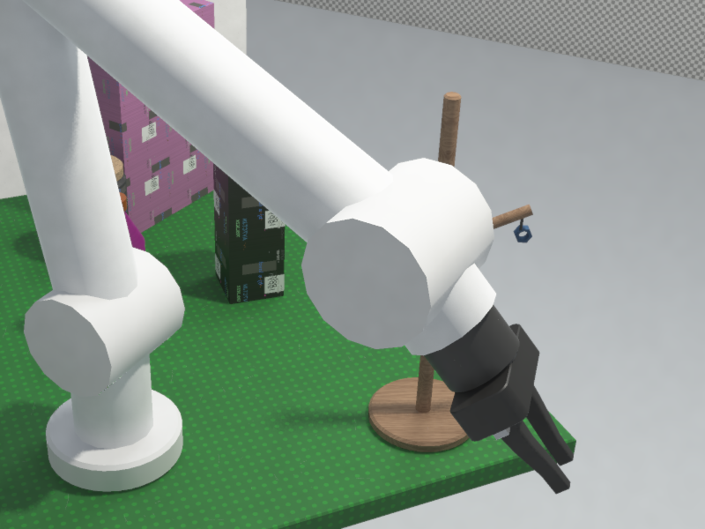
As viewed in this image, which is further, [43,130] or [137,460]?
[137,460]

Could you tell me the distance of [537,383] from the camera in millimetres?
2874

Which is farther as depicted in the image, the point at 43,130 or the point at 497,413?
the point at 43,130

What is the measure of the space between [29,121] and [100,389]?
263 millimetres

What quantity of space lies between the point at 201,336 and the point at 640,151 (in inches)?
115.24

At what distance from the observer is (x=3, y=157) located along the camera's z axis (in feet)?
6.41

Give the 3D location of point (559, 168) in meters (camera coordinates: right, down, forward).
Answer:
(0.693, -0.321, 3.901)

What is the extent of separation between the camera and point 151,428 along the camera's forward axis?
1.21m

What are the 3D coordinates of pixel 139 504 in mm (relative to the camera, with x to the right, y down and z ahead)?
(-213, 240, 1162)

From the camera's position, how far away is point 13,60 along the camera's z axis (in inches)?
39.05

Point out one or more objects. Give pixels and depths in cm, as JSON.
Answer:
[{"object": "box", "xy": [246, 243], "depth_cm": 143.8}]

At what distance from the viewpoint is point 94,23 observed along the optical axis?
0.91m

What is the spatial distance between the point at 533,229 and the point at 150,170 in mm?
2115

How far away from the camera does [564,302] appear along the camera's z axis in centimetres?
319.5

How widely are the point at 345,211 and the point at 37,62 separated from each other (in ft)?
1.08

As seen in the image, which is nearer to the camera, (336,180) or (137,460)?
(336,180)

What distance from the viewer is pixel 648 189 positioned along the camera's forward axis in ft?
12.46

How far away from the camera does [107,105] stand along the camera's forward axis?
151.1 cm
